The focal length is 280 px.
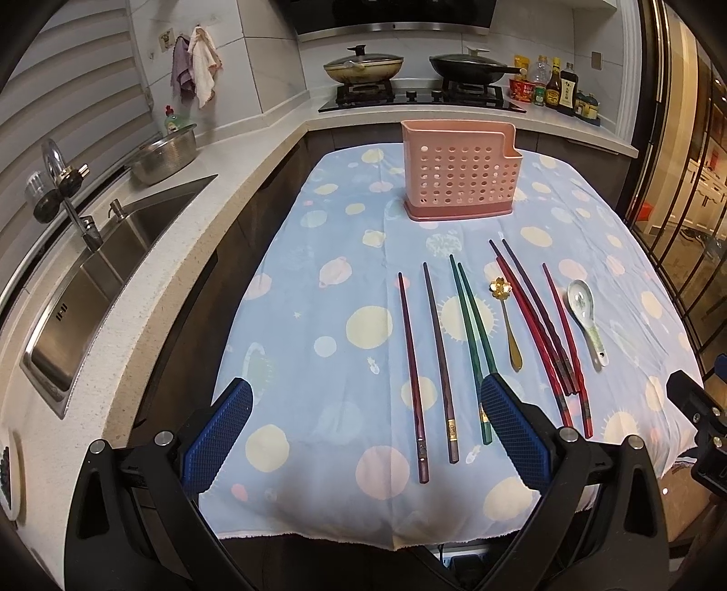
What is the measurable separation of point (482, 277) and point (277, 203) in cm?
52.5

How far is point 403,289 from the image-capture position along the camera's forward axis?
1.075 ft

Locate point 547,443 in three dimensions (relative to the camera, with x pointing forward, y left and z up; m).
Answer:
(0.060, -0.054, -0.044)

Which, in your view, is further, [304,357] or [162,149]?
[162,149]

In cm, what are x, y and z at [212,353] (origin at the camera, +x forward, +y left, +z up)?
(41.0, 25.1, -9.8)

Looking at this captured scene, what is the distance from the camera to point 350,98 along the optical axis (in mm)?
887

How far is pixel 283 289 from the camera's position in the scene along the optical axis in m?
0.351

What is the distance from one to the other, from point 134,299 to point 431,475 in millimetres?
406

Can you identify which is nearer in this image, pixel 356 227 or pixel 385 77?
pixel 356 227

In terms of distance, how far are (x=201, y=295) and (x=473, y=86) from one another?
119.4cm

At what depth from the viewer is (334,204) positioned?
0.473 meters

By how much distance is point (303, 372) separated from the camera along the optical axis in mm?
272

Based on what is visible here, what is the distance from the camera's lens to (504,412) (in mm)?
87

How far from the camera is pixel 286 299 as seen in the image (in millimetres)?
340

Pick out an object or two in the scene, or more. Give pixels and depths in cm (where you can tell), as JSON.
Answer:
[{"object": "metal bowl", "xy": [166, 155], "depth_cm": 60.2}, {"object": "gold flower spoon", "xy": [506, 318], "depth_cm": 28.6}, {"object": "ceramic spoon", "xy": [584, 318], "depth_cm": 26.4}, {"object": "blue spotted tablecloth", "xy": [318, 318], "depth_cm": 31.4}, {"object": "sink", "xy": [91, 282]}, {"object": "pink perforated utensil holder", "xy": [461, 182], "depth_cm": 37.0}]

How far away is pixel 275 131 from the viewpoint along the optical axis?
0.725 m

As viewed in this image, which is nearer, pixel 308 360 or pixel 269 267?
pixel 308 360

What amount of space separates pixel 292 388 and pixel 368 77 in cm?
106.2
